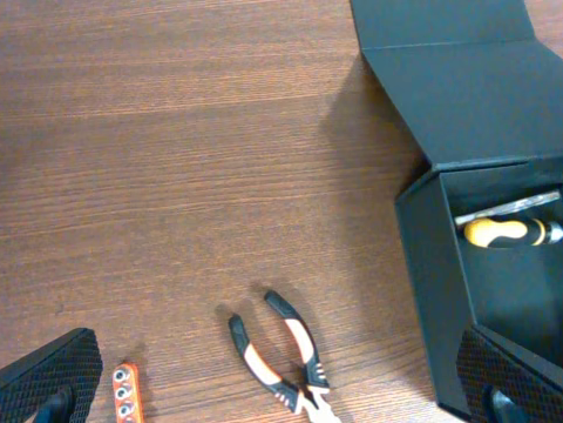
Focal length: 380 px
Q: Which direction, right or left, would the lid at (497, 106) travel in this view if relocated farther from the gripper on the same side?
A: right
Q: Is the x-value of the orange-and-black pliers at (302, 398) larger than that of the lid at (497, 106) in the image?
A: no
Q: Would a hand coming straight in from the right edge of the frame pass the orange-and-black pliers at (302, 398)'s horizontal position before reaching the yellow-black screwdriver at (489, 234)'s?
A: no
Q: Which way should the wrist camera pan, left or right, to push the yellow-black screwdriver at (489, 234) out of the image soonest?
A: left
